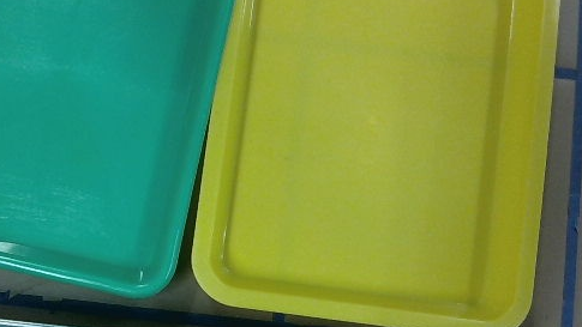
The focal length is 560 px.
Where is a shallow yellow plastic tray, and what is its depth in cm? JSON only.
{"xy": [378, 140], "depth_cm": 45.5}
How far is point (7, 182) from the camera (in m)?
0.445
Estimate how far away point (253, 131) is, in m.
0.452
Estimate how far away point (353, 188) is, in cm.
45.2
